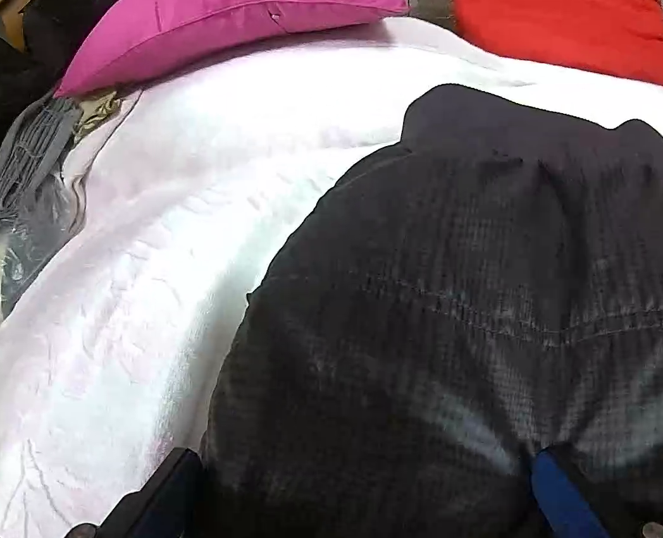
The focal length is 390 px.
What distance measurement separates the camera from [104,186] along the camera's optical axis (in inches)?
16.42

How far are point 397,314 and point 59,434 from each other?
227mm

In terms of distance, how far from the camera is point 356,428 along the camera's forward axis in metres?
0.104

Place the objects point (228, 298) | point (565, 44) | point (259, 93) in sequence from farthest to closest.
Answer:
point (565, 44)
point (259, 93)
point (228, 298)

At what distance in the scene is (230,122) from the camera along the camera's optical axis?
1.234 feet

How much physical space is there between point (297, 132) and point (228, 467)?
324 millimetres

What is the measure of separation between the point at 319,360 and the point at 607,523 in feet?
0.308

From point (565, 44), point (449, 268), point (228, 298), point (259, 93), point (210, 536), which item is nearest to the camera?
point (210, 536)

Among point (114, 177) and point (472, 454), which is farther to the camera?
point (114, 177)

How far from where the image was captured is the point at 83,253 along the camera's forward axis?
0.350m

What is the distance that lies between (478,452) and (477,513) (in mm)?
18

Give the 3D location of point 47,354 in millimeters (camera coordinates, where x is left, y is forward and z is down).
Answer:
(236, 250, 56)

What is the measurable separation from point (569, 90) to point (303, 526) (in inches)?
17.90

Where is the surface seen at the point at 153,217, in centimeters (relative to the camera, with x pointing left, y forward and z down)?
(17.1, 34.6, -5.5)

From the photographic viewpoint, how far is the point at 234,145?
38.0cm

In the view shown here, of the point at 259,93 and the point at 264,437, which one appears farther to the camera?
the point at 259,93

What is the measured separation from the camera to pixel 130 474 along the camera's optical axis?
0.514 ft

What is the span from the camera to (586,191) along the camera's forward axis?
148 millimetres

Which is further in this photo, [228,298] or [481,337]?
[228,298]

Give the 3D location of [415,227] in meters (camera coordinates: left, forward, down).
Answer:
(-0.033, 0.149, -0.017)

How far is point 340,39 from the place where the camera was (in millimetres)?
359

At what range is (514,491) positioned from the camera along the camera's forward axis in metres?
0.088

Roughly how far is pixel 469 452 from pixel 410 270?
66 mm
